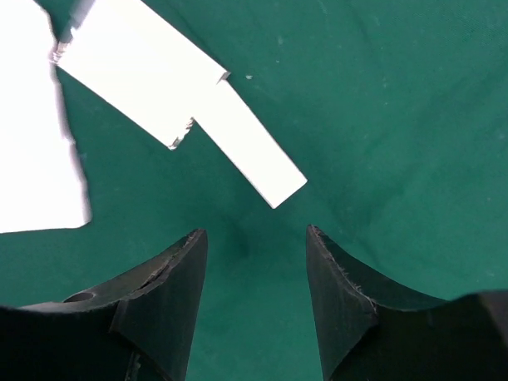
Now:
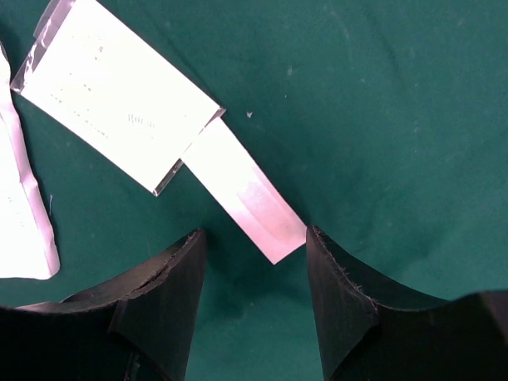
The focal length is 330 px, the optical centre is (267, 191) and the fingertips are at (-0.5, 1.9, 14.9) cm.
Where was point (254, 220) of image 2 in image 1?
[256, 168]
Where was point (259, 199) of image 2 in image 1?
[260, 150]
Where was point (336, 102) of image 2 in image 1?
[319, 65]
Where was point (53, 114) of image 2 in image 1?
[85, 83]
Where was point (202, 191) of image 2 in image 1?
[211, 145]
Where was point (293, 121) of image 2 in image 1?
[284, 82]
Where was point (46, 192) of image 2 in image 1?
[81, 150]
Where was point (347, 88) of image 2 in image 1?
[327, 53]
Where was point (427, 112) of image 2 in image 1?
[393, 70]
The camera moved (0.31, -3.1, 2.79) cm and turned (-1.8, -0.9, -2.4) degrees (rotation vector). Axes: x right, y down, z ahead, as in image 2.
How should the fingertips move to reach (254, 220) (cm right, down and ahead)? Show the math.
Same point in image 1: (256, 168)
Lens distortion: small
Corrected for the turn = (256, 168) rotated by (1.8, 0.9, 2.4) degrees = (262, 157)
Parallax in y = 157 - 220 = -63 px
Pixels from centre = 157 - 191 = -34 px
Depth = (focal length × move down - pixels from centre × move ahead) / parallax = (330 × (-3.1) - (-34) × 2.79) / (-63) = (-1023 - (-94.86)) / (-63) = -928.14 / (-63) = 14.7 cm
Right of the camera = (x - centre x) × depth / focal length = (254 - 267) × 14.7 / 330 = -0.6 cm
Down from the camera = (y - centre y) × depth / focal length = (220 - 191) × 14.7 / 330 = 1.3 cm
From the fingertips = (right, down, depth) - fingertips = (-0.6, 1.3, 14.7) - (-0.5, 1.9, 14.9) = (-0.1, -0.6, -0.2) cm
Between the fingers? yes
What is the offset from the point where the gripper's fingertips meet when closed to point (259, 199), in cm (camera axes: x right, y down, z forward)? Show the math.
Same point in image 1: (260, 150)
Lens distortion: small
Corrected for the turn = (260, 150) rotated by (1.8, 0.9, 2.4) degrees = (267, 139)
Parallax in y = 139 - 199 = -60 px
Pixels from centre = 139 - 191 = -52 px
Depth = (focal length × move down - pixels from centre × move ahead) / parallax = (330 × (-3.1) - (-52) × 2.79) / (-60) = (-1023 - (-145.08)) / (-60) = -877.92 / (-60) = 14.6 cm
Right of the camera = (x - centre x) × depth / focal length = (259 - 267) × 14.6 / 330 = -0.4 cm
Down from the camera = (y - centre y) × depth / focal length = (199 - 191) × 14.6 / 330 = 0.4 cm
From the fingertips = (right, down, depth) - fingertips = (-0.4, 0.4, 14.6) - (-0.5, 1.9, 14.9) = (0.1, -1.5, -0.3) cm
Between the fingers? maybe
